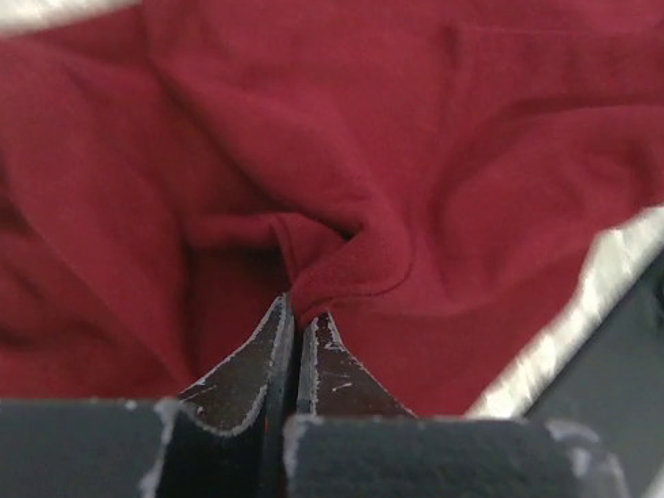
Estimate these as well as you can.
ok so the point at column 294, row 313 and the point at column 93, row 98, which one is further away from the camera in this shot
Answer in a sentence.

The point at column 93, row 98 is deeper.

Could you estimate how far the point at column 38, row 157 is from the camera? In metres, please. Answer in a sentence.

It's about 0.181 meters away.

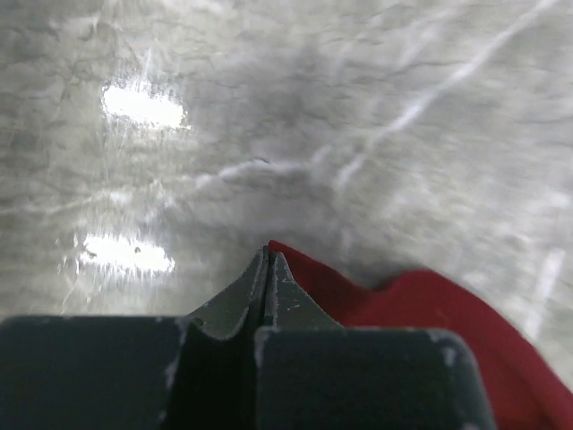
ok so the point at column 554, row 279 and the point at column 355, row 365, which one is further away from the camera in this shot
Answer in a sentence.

The point at column 554, row 279 is deeper.

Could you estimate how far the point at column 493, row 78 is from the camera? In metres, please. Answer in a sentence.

It's about 0.165 meters away.

